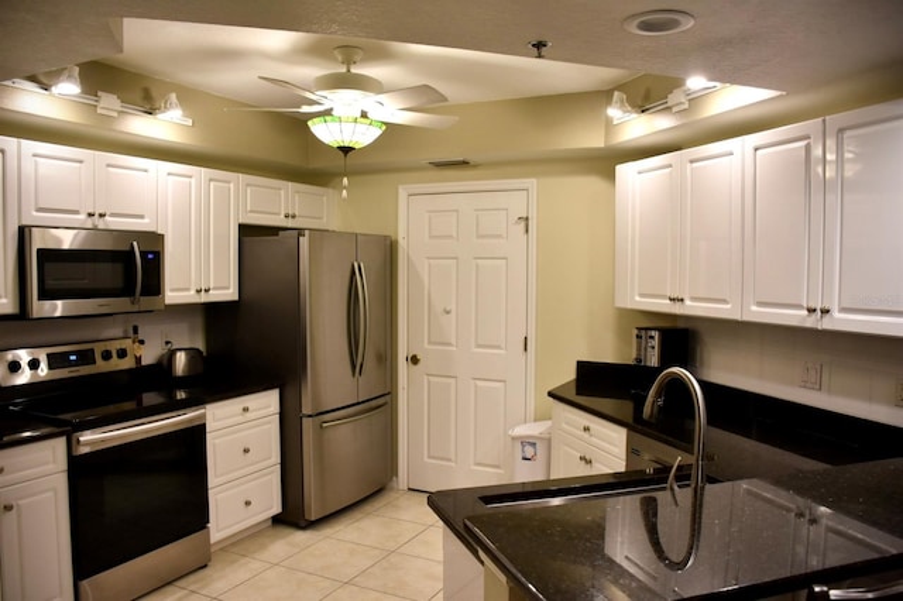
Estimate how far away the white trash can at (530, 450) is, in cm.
382.2
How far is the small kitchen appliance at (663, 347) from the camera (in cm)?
347.1
